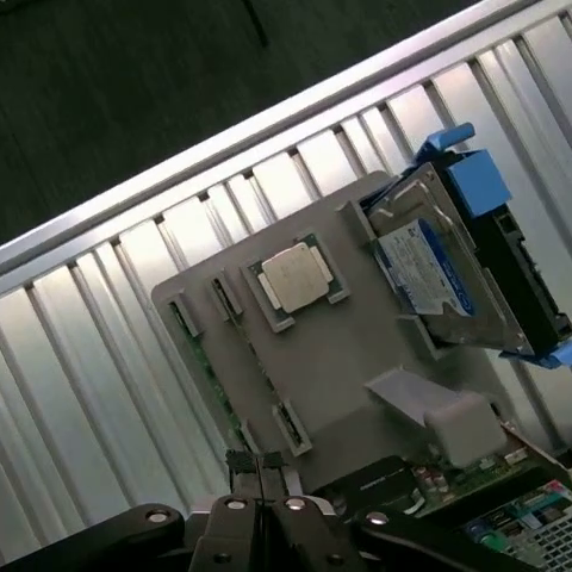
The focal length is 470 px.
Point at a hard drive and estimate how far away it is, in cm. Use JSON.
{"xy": [435, 269], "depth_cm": 26.4}
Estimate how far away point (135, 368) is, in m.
0.37
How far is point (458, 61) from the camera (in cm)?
37.2
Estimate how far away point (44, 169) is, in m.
1.25
